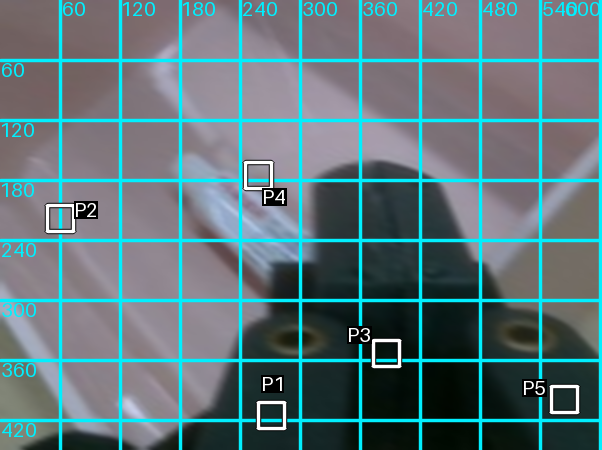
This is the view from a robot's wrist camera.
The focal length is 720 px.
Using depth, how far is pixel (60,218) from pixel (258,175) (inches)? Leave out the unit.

3.2

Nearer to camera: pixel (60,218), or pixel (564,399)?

pixel (564,399)

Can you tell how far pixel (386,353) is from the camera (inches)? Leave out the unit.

3.2

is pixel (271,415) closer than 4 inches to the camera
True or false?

True

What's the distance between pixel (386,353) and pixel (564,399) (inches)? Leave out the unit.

0.9

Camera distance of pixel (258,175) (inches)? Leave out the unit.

10.8

